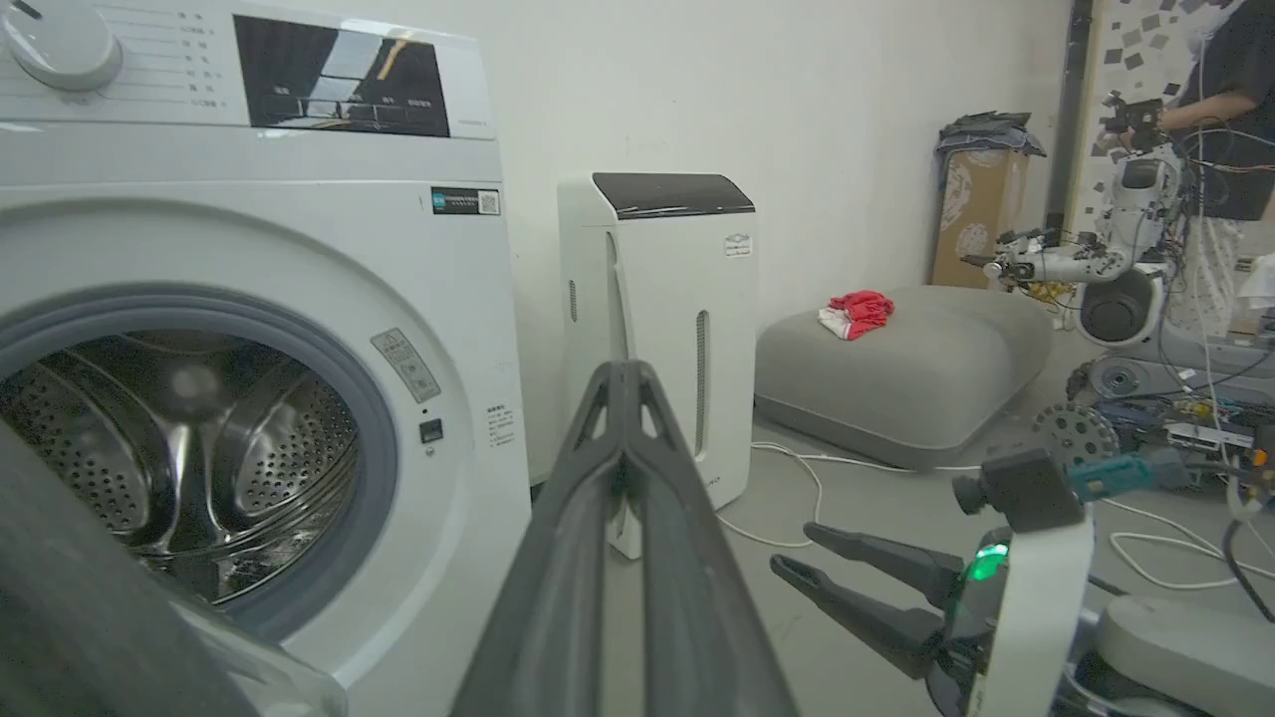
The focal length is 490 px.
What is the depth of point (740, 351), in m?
1.012
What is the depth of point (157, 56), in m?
0.311
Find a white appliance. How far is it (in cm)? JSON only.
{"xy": [657, 230], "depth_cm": 80.4}
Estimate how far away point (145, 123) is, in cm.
31.1
